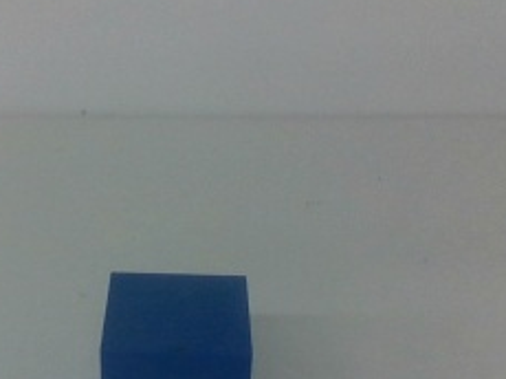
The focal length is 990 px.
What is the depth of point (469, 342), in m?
0.42
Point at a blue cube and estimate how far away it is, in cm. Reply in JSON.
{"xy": [174, 353], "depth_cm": 32.4}
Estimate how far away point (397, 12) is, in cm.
59.3
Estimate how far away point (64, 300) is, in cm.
44.7
